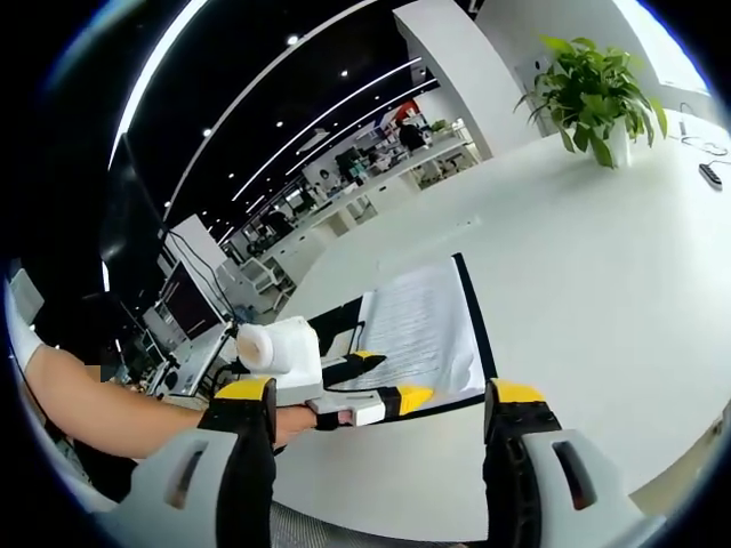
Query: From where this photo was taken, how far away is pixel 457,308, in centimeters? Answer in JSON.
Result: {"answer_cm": 34.0}
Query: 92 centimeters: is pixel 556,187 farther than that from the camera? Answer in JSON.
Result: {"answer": false}
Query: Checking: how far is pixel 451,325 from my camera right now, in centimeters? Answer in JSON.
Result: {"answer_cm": 31.8}
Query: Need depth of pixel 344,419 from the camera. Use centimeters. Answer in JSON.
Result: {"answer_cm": 19.9}
